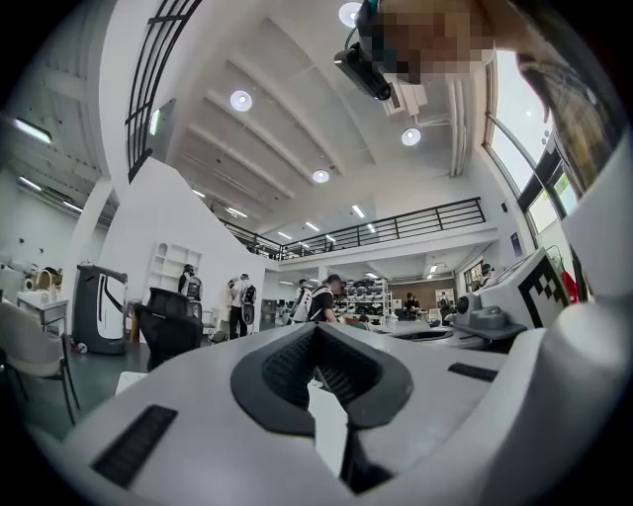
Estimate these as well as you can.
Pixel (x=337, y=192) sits 536.7 cm from the camera.
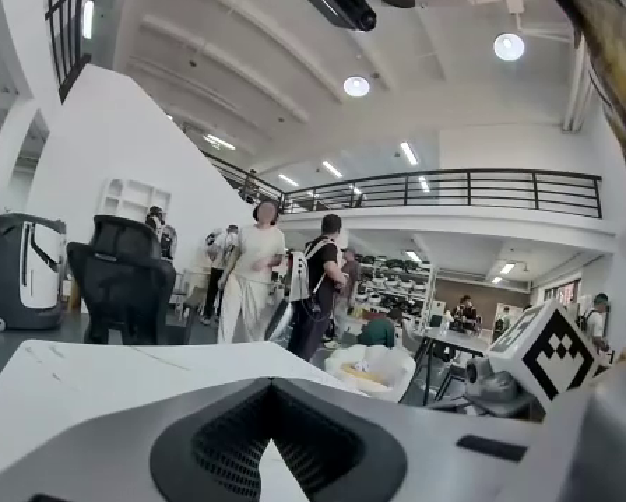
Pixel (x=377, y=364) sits 183.2 cm from the camera.
